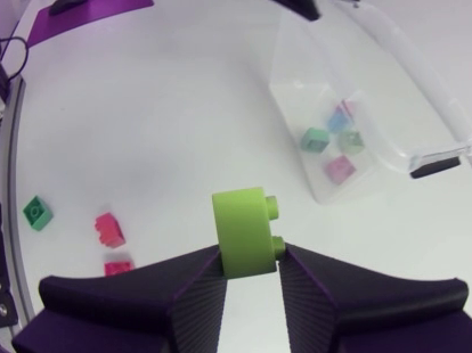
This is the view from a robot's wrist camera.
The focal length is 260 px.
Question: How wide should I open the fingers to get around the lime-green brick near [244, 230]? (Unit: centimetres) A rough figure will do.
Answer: Approximately 2 centimetres

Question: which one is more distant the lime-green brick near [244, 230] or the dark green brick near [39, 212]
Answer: The dark green brick

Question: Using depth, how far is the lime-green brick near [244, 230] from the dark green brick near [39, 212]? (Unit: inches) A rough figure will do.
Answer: Approximately 12 inches

